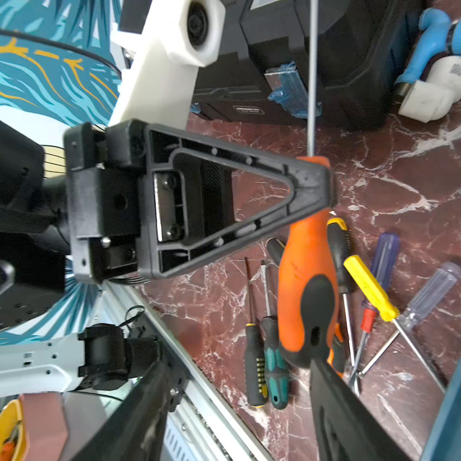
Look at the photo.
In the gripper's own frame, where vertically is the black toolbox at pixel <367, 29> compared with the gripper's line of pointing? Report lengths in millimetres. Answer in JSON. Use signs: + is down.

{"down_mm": -132}

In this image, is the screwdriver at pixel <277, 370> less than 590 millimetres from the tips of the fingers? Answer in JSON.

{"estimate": true}

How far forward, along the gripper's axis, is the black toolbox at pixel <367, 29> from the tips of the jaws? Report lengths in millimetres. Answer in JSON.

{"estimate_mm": 221}

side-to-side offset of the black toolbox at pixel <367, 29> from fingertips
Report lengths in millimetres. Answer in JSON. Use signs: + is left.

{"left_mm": -116}

